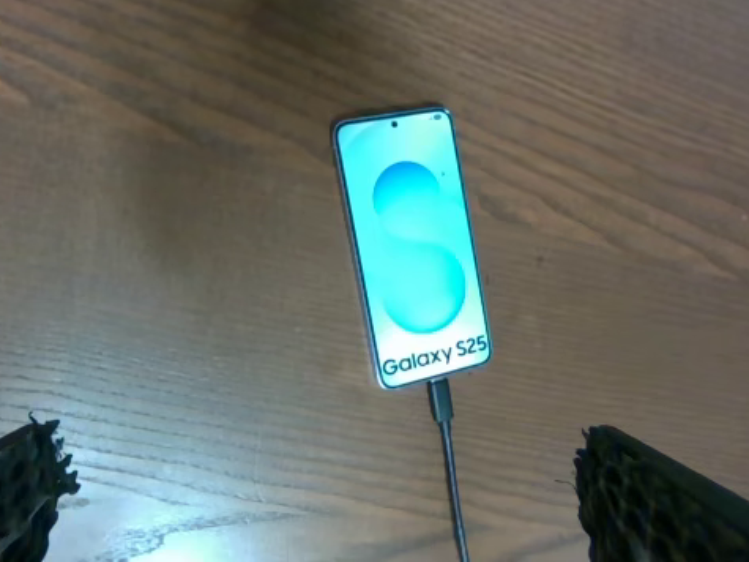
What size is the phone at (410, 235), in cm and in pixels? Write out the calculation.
Real size ≈ 14.6 cm
Endpoints: (389, 112), (436, 378)
Size in the image = √((436 - 389)² + (378 - 112)²) = 270 px
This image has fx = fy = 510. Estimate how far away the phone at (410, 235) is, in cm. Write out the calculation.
Distance = focal length × real size / size in the image = 510 × 14.6 / 270 = 27.6 cm
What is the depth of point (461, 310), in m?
0.28
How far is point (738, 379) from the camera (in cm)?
34.9
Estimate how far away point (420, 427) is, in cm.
29.0
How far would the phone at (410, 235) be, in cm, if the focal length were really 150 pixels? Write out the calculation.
Distance = focal length × real size / size in the image = 150 × 14.6 / 270 = 8.1 cm
